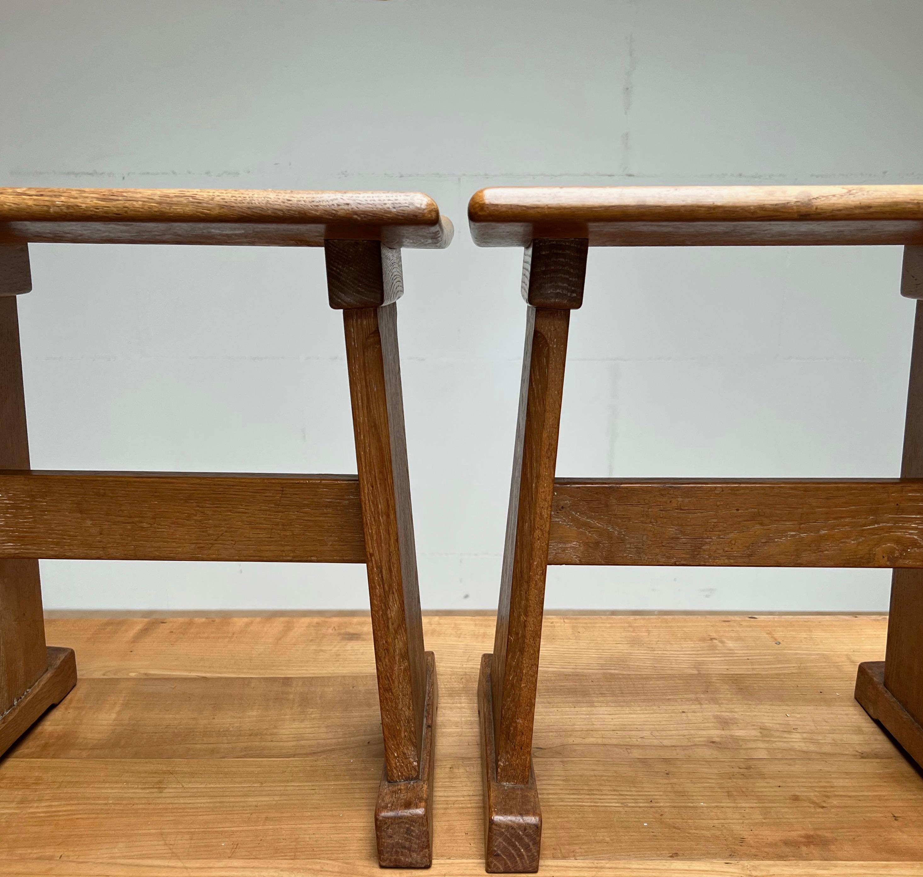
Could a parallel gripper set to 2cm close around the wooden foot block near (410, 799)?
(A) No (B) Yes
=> A
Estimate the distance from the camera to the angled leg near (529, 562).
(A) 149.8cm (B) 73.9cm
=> B
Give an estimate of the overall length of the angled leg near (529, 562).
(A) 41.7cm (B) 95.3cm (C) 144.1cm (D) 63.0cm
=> A
